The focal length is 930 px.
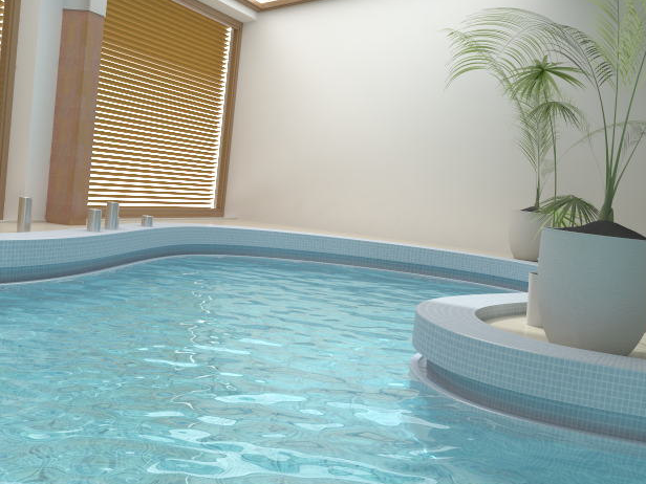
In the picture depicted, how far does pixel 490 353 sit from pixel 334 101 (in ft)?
32.6

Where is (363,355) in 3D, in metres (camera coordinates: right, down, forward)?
(0.24, 0.69, 5.59)

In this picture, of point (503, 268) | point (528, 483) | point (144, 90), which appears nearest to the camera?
point (528, 483)

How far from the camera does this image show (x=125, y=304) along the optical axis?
260 inches

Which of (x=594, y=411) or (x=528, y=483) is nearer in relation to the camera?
(x=528, y=483)

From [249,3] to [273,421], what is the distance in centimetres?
1079

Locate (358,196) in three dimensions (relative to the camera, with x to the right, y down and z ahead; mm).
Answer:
(529, -682, 13926)

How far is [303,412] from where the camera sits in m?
4.09

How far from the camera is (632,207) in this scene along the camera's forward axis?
500 inches

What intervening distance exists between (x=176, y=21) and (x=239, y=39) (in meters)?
1.56

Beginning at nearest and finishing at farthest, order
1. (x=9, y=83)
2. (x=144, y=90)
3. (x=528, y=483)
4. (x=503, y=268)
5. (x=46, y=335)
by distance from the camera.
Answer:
(x=528, y=483), (x=46, y=335), (x=9, y=83), (x=503, y=268), (x=144, y=90)

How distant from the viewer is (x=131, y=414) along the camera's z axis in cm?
379

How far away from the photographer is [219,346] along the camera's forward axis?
17.8 ft

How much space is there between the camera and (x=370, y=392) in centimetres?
462

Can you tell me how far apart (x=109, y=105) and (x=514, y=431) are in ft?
28.3

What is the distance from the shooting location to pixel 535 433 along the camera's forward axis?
163 inches

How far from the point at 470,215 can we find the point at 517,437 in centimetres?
955

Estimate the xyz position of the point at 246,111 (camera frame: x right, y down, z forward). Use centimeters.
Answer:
(-117, -201, 1444)

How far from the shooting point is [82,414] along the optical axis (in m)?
3.72

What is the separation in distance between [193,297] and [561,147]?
24.2ft

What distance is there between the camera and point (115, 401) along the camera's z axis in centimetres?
396

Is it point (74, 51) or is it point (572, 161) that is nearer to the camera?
point (74, 51)

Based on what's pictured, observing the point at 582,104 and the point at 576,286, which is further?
the point at 582,104
